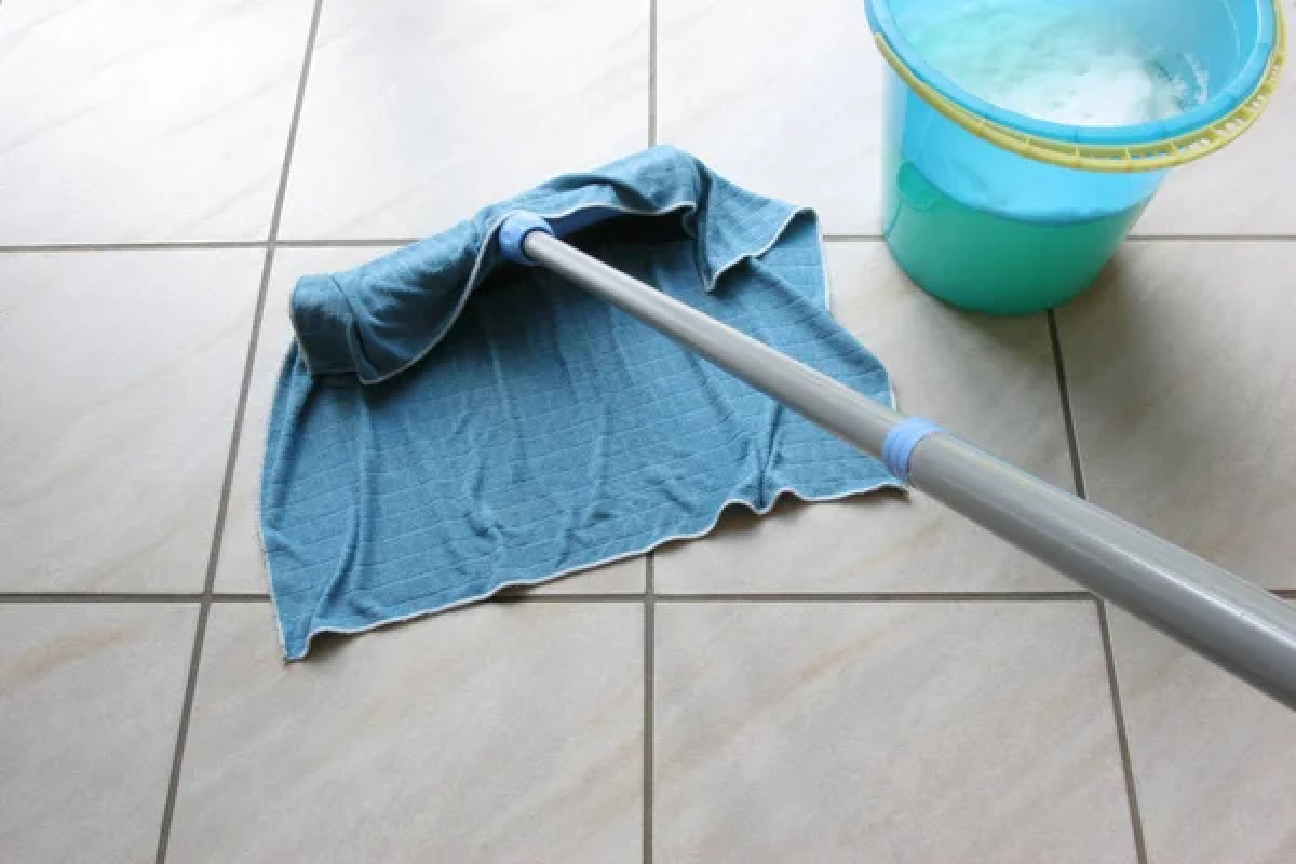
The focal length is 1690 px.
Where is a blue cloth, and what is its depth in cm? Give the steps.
Position in the image: (538, 402)
Edge pixels: (262, 515), (824, 286)
Apparent size = sqrt((824 - 262)^2 + (515 - 286)^2) = 607 px
Physical size ≈ 46.0 cm
Depth = focal length * physical size / apparent size = 1690 * 46.0 / 607 = 128.1 cm
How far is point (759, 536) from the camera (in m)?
1.242
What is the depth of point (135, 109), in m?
1.449
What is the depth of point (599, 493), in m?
1.253
